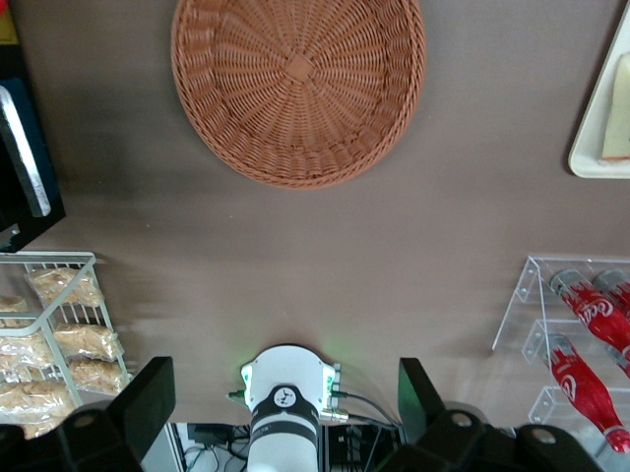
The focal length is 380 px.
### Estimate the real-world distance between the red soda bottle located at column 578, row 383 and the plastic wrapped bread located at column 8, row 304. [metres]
0.914 m

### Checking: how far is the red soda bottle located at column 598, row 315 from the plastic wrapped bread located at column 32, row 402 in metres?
0.911 m

